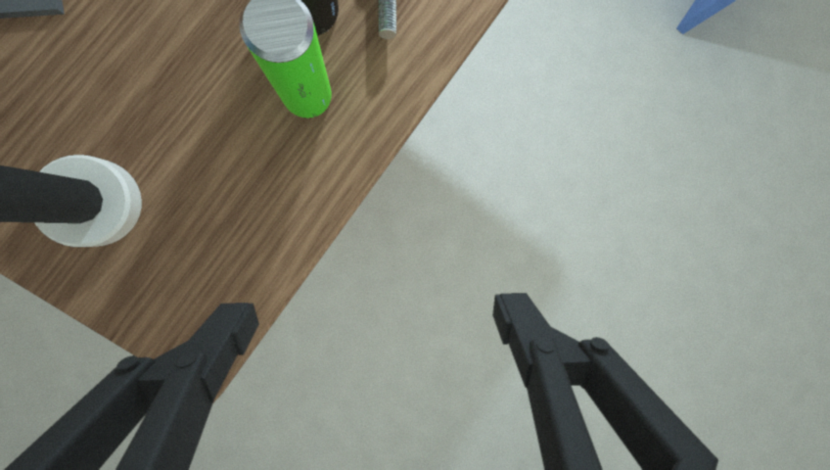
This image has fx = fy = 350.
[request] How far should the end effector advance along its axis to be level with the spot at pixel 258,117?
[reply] 30.8 centimeters.
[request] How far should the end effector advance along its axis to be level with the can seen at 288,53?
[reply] 19.8 centimeters.
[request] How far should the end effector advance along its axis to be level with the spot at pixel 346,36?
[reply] 36.0 centimeters.
